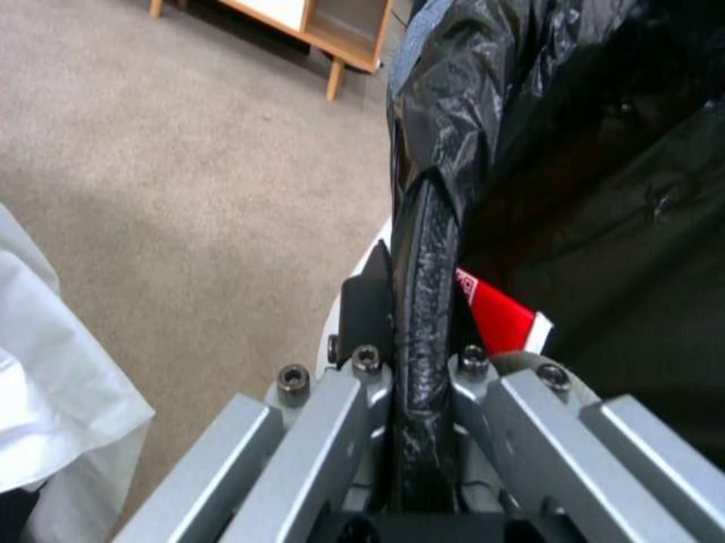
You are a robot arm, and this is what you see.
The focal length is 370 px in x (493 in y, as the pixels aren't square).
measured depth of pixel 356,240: 1.03 meters.
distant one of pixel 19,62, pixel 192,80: Pixel 192,80.
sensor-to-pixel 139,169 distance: 0.89 meters.
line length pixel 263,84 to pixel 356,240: 0.70 meters.
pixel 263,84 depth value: 1.40 meters.
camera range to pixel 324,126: 1.36 meters.
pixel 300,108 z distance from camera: 1.39 meters.
